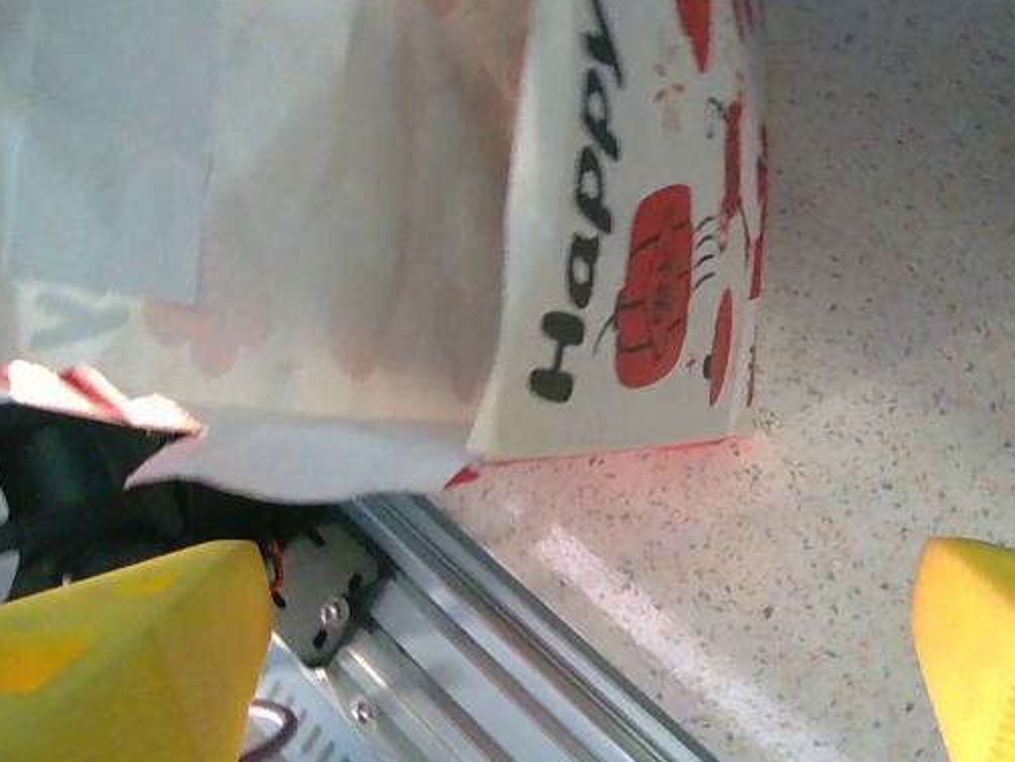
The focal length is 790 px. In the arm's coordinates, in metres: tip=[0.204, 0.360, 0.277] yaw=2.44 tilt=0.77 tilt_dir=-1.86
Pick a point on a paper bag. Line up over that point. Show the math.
Paper bag: at (544, 178)
Going straight down, the gripper lands at: (817, 502)
Gap right in the image ≈ -0.010 m
Gap up in the image ≈ 0.055 m
Image right, in the arm's axes = (cos(yaw), sin(yaw)) = (cos(2.44), sin(2.44)) = (-0.764, 0.645)
Image up, in the arm's axes = (-sin(yaw), cos(yaw)) = (-0.645, -0.764)
Move = gap right · image right + gap up · image up = -0.010 · (-0.764, 0.645) + 0.055 · (-0.645, -0.764) = (-0.028, -0.048) m
New position = tip + move = (0.204, 0.360) + (-0.028, -0.048) = (0.176, 0.312) m
Distance to move = √((-0.028)² + (-0.048)²) = 0.056 m
Lined up before moving (within 0.02 m)? 0.056 ≥ 0.02, so no
